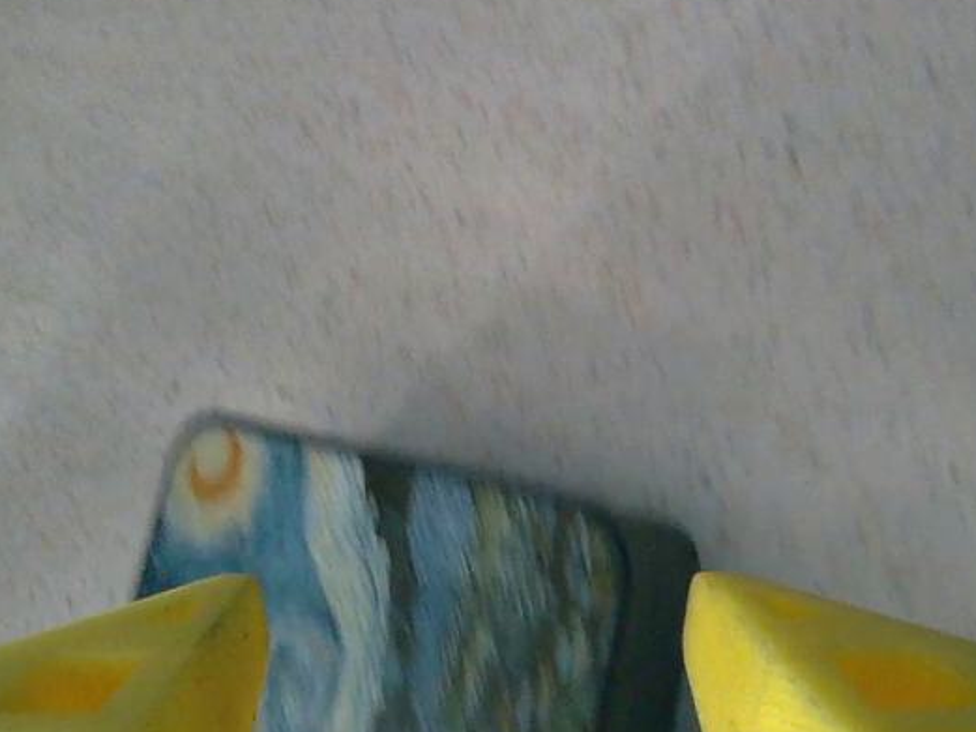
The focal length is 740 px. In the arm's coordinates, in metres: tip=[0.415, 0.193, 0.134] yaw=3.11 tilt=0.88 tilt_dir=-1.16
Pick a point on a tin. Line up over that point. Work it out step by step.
Tin: at (426, 594)
Spot straight below the gripper: (599, 597)
Gap right in the picture ≈ -0.038 m
Gap up in the picture ≈ 0.000 m
Picture right, in the arm's axes = (cos(yaw), sin(yaw)) = (cos(3.11), sin(3.11)) = (-1.000, 0.032)
Picture up, in the arm's axes = (-sin(yaw), cos(yaw)) = (-0.032, -1.000)
Move = gap right × picture right + gap up × picture up = -0.038 × (-1.000, 0.032) + 0.000 × (-0.032, -1.000) = (0.038, -0.001) m
New position = tip + move = (0.415, 0.193) + (0.038, -0.001) = (0.453, 0.192) m
Length of the move = √(0.038² + (-0.001)²) = 0.038 m
Lined up to begin with (within 0.02 m)? 0.038 ≥ 0.02, so no
